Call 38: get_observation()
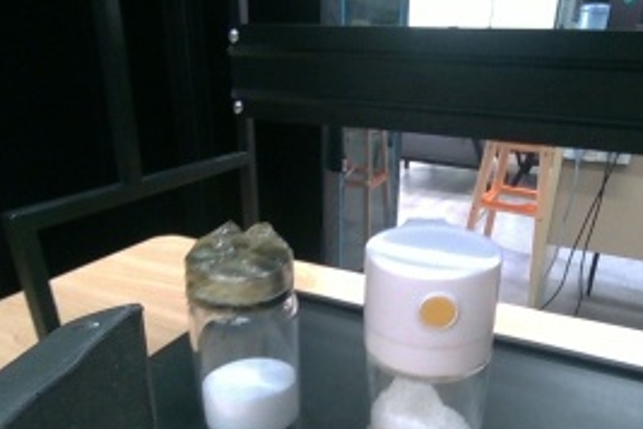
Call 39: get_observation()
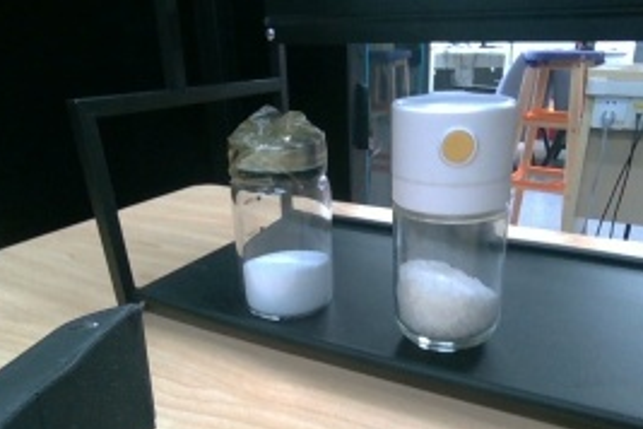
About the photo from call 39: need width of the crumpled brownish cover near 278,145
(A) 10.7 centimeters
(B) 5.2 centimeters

B

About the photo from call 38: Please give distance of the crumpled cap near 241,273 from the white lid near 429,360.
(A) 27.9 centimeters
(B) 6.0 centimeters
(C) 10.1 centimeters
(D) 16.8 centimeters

C

